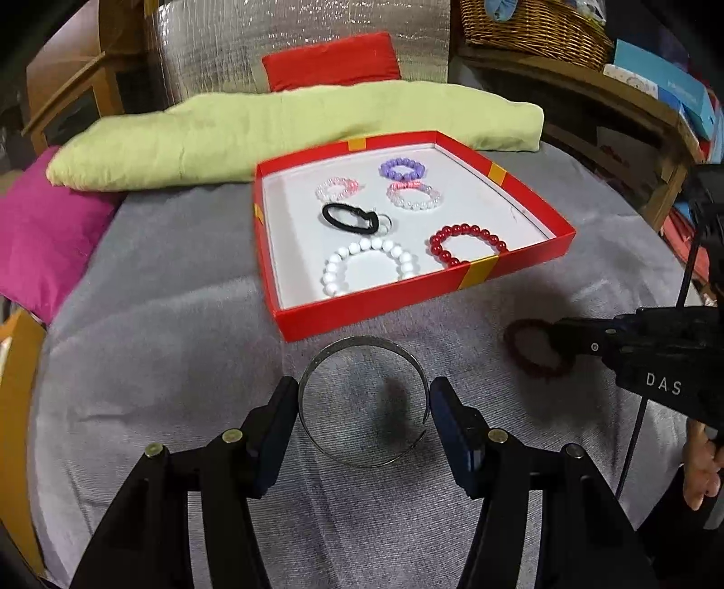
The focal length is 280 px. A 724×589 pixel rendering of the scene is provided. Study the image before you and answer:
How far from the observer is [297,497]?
0.383 feet

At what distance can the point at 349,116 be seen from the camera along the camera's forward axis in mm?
333

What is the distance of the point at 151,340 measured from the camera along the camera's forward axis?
179 millimetres

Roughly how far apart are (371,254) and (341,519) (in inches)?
7.21

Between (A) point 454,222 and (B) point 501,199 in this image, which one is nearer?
(A) point 454,222

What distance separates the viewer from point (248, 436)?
7.7 centimetres

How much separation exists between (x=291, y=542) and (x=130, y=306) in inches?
9.74

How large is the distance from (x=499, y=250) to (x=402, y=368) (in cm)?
13.5

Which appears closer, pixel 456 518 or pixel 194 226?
pixel 456 518

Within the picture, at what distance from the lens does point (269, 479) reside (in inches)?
2.83

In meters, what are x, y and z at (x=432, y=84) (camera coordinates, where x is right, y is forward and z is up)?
(0.135, 0.385, 0.430)

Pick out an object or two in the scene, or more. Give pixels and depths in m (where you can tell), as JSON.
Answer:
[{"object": "white bead bracelet", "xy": [369, 268]}, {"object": "magenta pillow", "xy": [41, 236]}, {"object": "long pale green cushion", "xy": [279, 132], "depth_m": 0.315}, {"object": "red bead bracelet", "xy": [469, 243]}, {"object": "black elastic hair tie", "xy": [350, 217]}, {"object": "thin open silver metal bangle", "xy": [363, 404]}]

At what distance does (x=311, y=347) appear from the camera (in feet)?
0.56

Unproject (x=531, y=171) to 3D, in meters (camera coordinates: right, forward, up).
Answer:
(0.279, 0.350, 0.228)

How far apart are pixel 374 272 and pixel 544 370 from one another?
0.455 feet

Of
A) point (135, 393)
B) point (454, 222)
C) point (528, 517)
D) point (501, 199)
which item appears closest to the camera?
point (528, 517)

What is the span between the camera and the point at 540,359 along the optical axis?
0.15m

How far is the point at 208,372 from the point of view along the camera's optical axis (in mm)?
163
